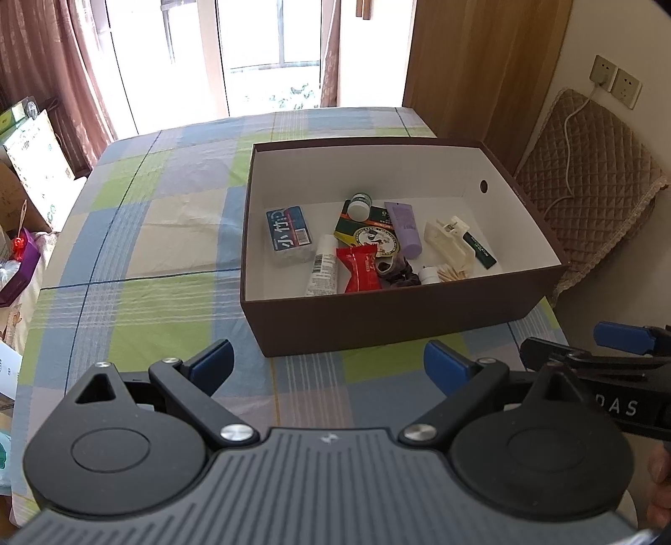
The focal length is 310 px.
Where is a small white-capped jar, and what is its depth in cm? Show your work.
Position in the image: (360, 206)
Edges: (355, 221), (364, 193)
Size in pixels = √((364 − 355)² + (221 − 193)²) = 29 px
Actual size ≈ 4.4 cm
Depth = focal length × actual size / size in pixels = 310 × 4.4 / 29 = 47.0 cm
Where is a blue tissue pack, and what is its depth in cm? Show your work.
Position in the image: (289, 235)
Edges: (270, 232), (306, 224)
Size in pixels = √((306 − 270)² + (232 − 224)²) = 37 px
Actual size ≈ 4.8 cm
Depth = focal length × actual size / size in pixels = 310 × 4.8 / 37 = 40.2 cm
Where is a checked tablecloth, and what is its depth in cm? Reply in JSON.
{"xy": [146, 218], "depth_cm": 46.2}
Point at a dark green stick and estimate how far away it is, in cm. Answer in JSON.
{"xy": [482, 250], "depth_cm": 42.1}
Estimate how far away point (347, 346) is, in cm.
33.0
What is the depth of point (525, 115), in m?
0.768
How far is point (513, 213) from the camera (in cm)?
36.9
